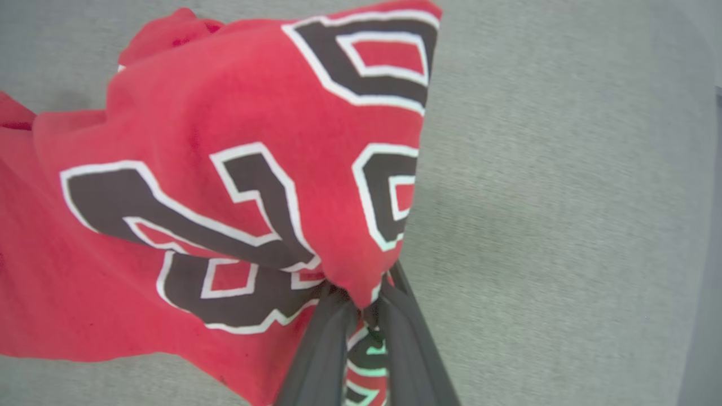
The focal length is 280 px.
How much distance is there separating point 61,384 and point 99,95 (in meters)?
0.184

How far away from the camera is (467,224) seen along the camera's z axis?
191 mm

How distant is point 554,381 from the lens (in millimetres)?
183

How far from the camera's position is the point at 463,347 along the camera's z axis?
0.592 ft

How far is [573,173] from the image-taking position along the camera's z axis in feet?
0.668

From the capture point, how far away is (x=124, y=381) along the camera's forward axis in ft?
0.534

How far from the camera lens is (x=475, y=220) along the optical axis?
19.2cm

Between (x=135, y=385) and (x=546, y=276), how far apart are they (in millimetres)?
276

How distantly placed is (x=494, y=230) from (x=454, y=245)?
0.032m

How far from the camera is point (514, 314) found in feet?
0.613

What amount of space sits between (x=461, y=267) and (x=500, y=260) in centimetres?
2.9

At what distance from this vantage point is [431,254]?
184mm

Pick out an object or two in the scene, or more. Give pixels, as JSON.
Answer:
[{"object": "garment", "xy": [225, 168]}]

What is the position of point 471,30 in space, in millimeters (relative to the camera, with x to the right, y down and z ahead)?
(86, -132, 215)

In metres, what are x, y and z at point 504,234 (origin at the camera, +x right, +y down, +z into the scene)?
(0.100, 0.024, 0.193)
